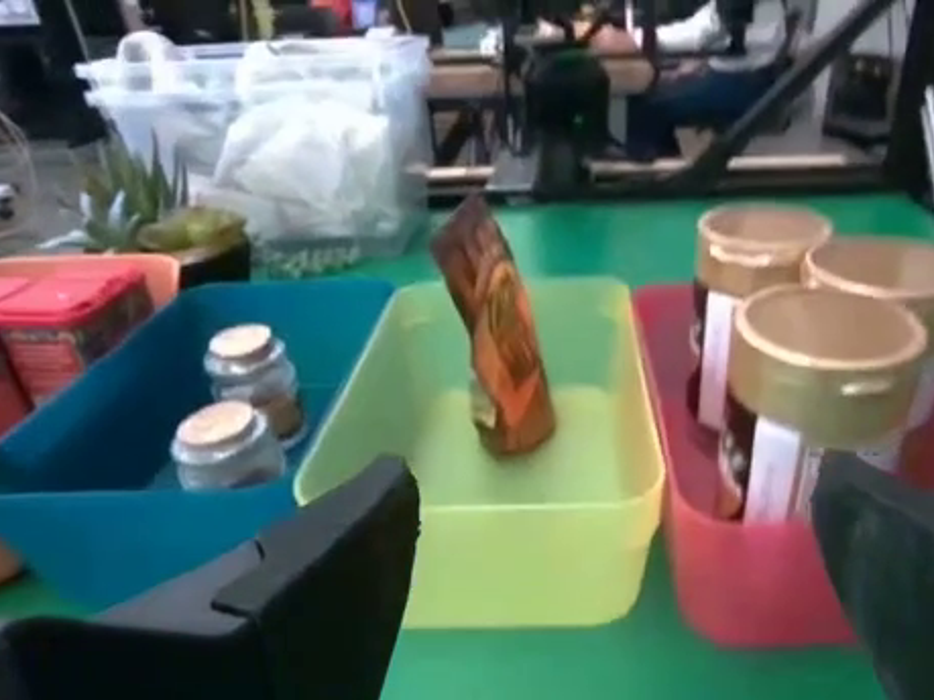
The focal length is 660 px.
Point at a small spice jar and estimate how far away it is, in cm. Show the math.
Pixel: (825, 359)
Edges: (728, 397), (905, 422)
Size in the image = sqrt((905 - 728)**2 + (422 - 397)**2) = 179 px
Actual size ~ 5.5 cm
Distance = focal length * actual size / size in the image = 660 * 5.5 / 179 = 20.3 cm
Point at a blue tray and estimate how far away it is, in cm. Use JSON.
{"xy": [88, 505], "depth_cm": 23.2}
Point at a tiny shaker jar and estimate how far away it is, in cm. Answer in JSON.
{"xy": [228, 454], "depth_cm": 28.3}
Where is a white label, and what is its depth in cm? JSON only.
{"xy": [717, 306], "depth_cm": 29.7}
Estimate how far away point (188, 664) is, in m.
0.05
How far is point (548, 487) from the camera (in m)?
0.33
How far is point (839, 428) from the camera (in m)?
0.20
